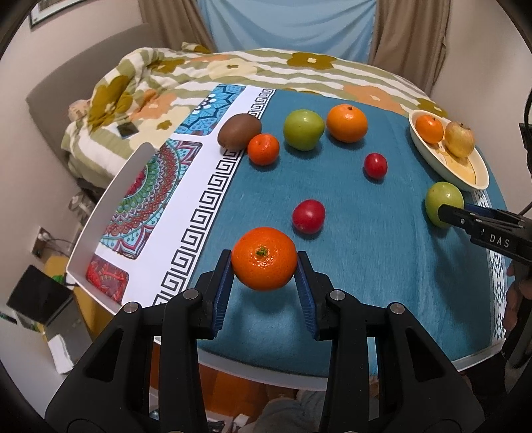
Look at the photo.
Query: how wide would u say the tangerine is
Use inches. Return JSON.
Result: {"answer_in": 1.4}
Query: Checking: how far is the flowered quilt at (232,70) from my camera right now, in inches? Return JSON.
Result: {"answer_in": 33.3}
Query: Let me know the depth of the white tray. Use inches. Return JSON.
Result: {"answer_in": 7.5}
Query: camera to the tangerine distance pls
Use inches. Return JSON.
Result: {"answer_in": 3.9}
